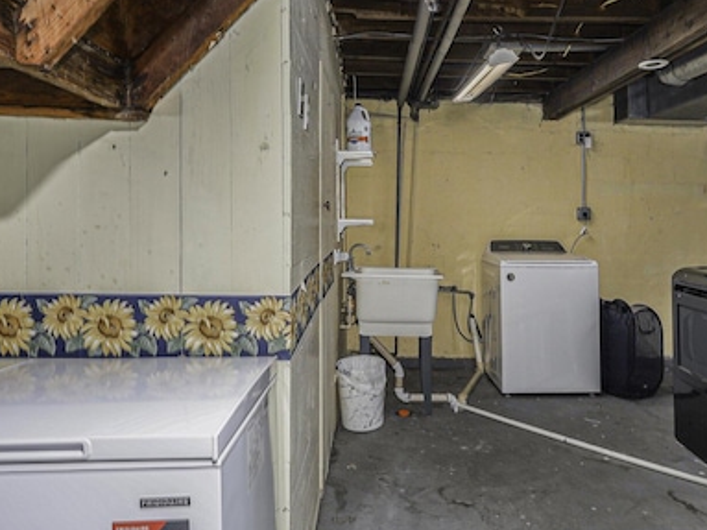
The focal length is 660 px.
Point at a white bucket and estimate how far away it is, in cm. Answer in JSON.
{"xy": [362, 392], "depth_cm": 341.5}
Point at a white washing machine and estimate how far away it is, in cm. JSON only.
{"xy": [539, 318], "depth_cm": 403.4}
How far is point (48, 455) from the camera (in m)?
1.40
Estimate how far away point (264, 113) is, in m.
1.96
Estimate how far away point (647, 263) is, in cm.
482.5
